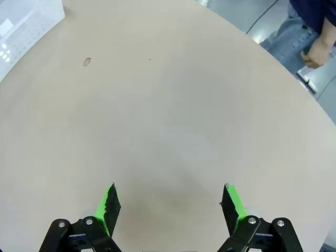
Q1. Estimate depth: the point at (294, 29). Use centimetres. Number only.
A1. 54.1

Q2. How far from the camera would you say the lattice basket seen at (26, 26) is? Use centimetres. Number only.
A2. 20.3

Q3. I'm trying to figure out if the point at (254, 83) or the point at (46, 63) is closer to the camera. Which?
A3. point at (46, 63)

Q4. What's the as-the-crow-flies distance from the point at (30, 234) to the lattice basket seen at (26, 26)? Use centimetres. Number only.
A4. 31.7

